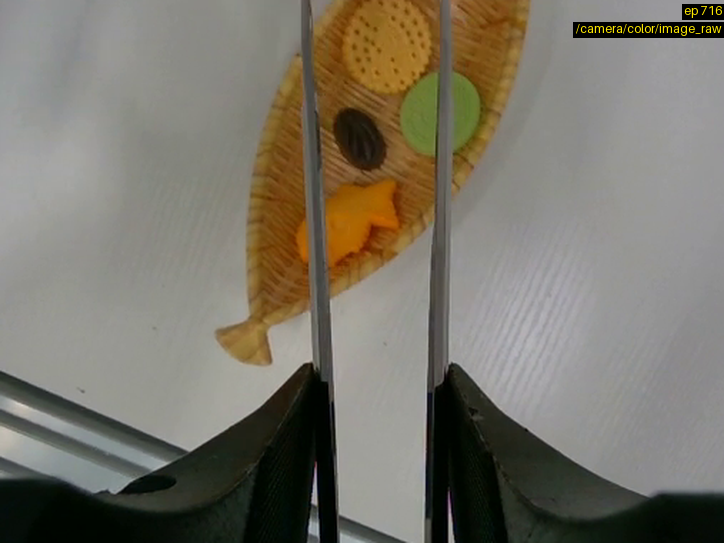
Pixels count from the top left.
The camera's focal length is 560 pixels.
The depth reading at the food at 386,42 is 29 centimeters.
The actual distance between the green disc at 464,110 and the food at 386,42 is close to 5 centimeters.
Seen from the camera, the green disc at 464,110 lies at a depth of 29 centimeters.
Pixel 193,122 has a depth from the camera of 33 centimeters.
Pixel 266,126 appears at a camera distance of 29 centimeters.
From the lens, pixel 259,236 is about 29 centimeters away.
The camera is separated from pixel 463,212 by 32 centimeters.
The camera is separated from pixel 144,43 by 32 centimeters.
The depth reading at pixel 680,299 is 32 centimeters.
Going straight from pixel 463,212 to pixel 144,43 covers 20 centimeters.
